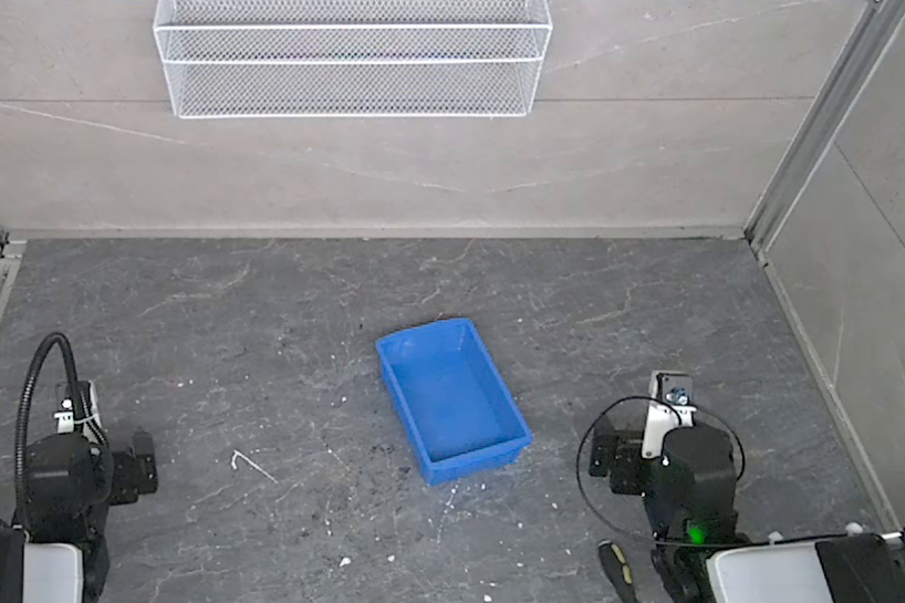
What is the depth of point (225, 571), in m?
0.903
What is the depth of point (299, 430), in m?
1.018
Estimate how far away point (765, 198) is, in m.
1.225
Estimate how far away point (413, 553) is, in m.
0.915
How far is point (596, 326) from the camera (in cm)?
113.1
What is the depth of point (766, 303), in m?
1.161
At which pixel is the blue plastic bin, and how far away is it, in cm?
(455, 405), 100.7 cm
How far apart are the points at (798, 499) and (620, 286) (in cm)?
36.4
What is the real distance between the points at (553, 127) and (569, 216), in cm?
18.4
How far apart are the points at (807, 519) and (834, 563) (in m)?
0.502
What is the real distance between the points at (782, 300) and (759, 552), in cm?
71.9
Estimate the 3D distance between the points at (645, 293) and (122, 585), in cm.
80.7
